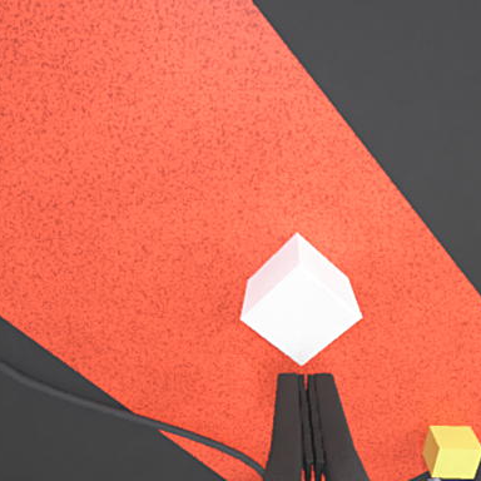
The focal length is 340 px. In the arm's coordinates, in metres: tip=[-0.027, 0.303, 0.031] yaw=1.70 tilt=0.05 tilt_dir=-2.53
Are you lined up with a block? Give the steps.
Block: at (299, 301)
Spot straight below the gripper: (299, 305)
Gap right in the picture ≈ 0.000 m
Gap up in the picture ≈ 0.003 m
Picture right, in the arm's axes = (cos(yaw), sin(yaw)) = (cos(1.70), sin(1.70)) = (-0.129, 0.992)
Picture up, in the arm's axes = (-sin(yaw), cos(yaw)) = (-0.992, -0.129)
Move = gap right * picture right + gap up * picture up = 0.000 * (-0.129, 0.992) + 0.003 * (-0.992, -0.129) = (-0.003, 0.000) m
New position = tip + move = (-0.027, 0.303) + (-0.003, 0.000) = (-0.030, 0.303) m
Length of the move = sqrt((-0.003)^2 + 0.000^2) = 0.003 m
Lined up (within 0.02 m)? 0.003 < 0.02, so yes
